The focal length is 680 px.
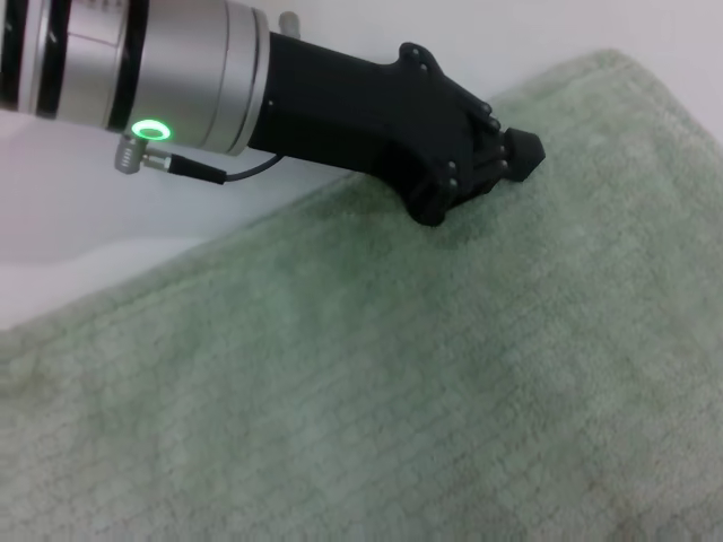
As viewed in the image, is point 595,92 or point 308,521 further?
point 595,92

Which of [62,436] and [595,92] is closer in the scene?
[62,436]

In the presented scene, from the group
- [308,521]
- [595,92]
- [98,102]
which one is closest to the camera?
[98,102]

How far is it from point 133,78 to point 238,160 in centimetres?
11.6

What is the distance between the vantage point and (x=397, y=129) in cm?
28.5

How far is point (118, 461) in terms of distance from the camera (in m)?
0.277

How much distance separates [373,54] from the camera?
38.3cm

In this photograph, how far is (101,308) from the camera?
30.6 cm

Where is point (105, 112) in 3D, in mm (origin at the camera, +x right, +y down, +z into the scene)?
(-92, -56, 241)

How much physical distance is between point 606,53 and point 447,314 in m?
0.182

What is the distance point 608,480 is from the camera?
274 mm

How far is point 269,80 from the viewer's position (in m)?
0.258

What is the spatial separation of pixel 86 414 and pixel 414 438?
135 millimetres

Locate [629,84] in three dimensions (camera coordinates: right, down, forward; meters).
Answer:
(0.138, -0.100, 0.366)

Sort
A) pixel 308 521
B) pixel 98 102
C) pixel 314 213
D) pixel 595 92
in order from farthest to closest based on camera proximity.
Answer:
pixel 595 92
pixel 314 213
pixel 308 521
pixel 98 102

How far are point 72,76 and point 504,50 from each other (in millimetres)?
241

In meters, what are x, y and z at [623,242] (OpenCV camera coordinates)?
(0.119, -0.014, 0.323)

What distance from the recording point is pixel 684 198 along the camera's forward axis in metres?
0.333

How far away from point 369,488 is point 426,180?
0.129 metres

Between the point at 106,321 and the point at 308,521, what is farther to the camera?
the point at 106,321

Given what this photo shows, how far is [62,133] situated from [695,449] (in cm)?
33.2

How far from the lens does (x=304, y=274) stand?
316 mm

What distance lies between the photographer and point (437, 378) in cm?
29.3
